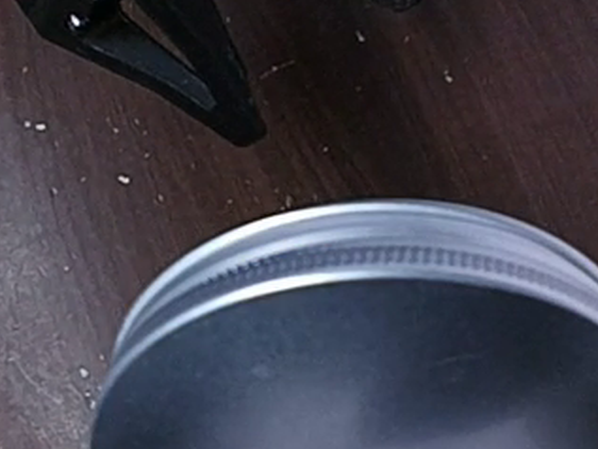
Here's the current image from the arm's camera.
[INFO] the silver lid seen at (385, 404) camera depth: 3 inches
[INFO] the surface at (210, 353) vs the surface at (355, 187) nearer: the surface at (210, 353)
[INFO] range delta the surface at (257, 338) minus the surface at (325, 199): -9 inches
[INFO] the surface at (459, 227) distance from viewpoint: 3 inches
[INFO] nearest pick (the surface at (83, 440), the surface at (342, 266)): the surface at (342, 266)
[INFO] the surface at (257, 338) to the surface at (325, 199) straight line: 9 inches
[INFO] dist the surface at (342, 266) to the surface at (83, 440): 9 inches
